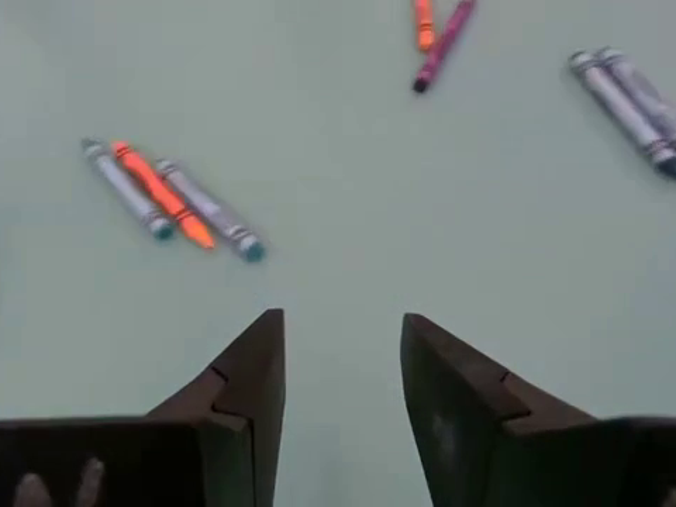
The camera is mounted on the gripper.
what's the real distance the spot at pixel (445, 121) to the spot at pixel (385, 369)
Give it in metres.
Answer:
Just about 0.138 m.
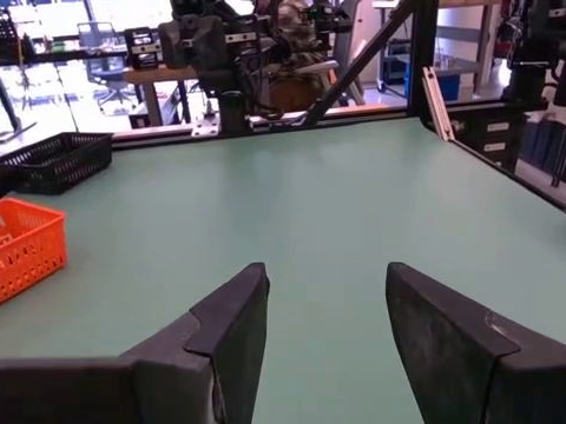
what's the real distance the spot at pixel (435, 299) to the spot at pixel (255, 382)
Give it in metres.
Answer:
Just about 0.045 m.
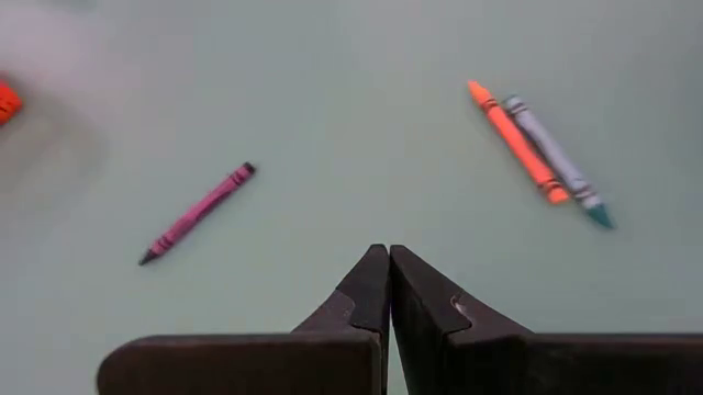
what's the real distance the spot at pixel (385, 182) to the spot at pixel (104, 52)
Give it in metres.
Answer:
Just about 0.313 m.
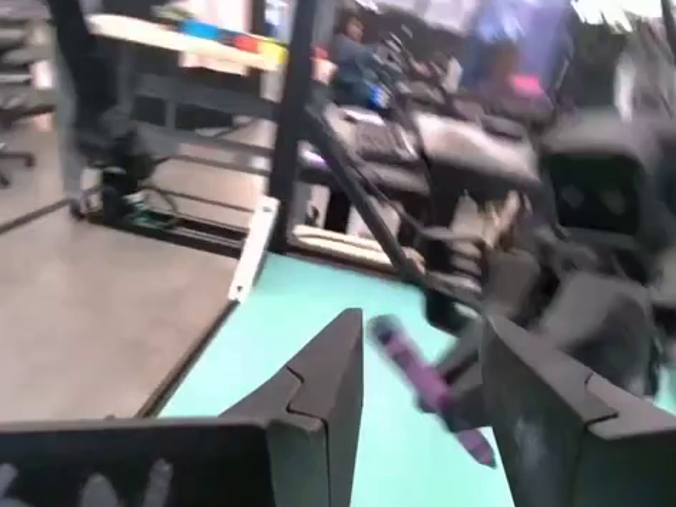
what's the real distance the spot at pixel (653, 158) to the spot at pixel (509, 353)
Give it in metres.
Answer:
Just about 0.142 m.
